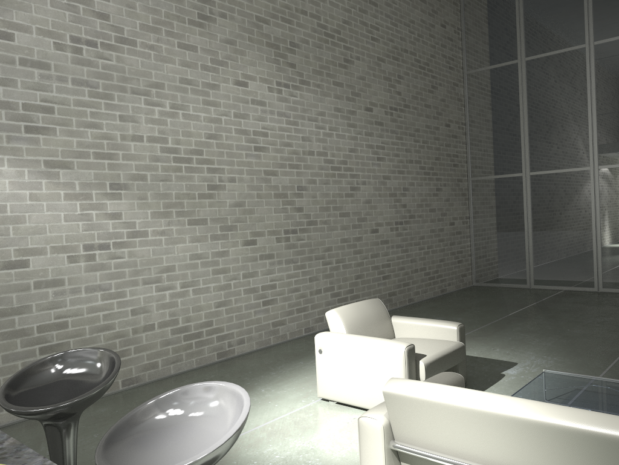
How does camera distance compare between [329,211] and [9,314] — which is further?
[329,211]

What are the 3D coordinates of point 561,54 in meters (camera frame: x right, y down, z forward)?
(4.18, -2.95, 8.90)

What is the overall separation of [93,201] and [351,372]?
260 centimetres

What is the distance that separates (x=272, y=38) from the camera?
6.27 metres

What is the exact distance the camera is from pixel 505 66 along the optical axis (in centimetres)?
952

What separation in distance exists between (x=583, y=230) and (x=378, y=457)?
775cm

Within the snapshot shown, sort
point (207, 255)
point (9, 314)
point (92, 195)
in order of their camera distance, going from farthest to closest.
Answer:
point (207, 255), point (92, 195), point (9, 314)

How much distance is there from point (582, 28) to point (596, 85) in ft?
3.15

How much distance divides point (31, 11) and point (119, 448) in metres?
3.95

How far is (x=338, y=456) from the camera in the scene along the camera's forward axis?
3.24 meters

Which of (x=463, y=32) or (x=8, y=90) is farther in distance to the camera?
(x=463, y=32)

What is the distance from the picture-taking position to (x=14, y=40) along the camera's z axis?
13.6 feet

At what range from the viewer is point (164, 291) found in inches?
201

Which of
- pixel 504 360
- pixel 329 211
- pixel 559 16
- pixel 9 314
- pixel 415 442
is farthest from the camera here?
pixel 559 16

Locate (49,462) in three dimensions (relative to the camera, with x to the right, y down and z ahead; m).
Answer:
(-0.53, 0.47, 1.09)

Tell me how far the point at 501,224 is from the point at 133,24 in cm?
722

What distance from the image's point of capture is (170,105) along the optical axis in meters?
5.20

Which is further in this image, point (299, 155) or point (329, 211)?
point (329, 211)

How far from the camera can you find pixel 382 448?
7.86 feet

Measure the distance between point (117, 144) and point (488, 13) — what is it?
7629 millimetres

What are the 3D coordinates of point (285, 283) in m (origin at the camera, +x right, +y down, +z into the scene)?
(-0.28, 0.61, 6.35)

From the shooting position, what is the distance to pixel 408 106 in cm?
855

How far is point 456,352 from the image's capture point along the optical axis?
13.4 ft
